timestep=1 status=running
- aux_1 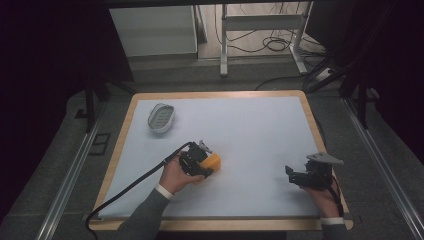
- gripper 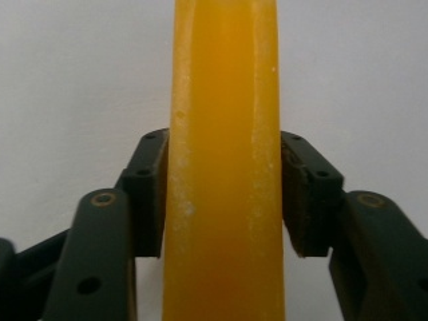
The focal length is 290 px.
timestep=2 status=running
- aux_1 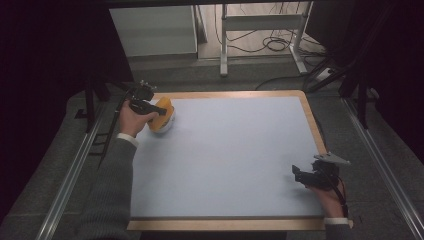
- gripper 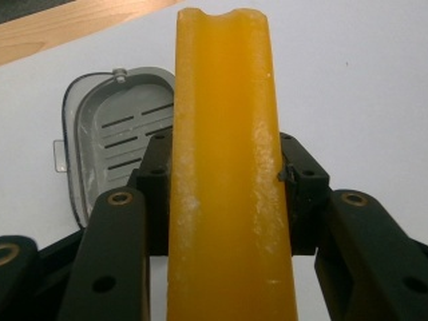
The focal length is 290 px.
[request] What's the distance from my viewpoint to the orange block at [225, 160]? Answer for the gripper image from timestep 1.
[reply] 8.3 cm
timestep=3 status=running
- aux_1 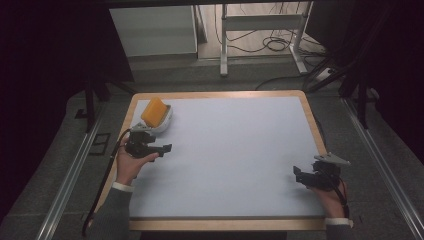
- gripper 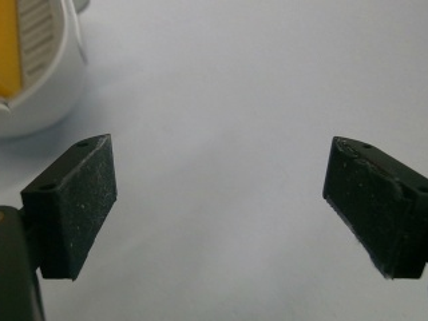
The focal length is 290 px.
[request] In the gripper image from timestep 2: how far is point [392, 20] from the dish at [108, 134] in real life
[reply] 30.6 cm
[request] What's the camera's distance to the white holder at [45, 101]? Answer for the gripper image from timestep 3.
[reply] 13.8 cm
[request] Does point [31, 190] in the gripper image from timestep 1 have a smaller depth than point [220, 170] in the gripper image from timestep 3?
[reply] yes
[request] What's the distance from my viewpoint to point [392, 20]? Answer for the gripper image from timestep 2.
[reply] 30.6 cm
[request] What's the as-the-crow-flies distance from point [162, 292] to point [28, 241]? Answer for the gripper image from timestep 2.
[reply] 16.7 cm
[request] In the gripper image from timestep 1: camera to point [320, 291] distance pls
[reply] 13.7 cm
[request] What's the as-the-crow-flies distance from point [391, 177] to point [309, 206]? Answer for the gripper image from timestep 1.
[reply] 9.5 cm
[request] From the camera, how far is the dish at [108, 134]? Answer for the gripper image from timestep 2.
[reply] 20.7 cm
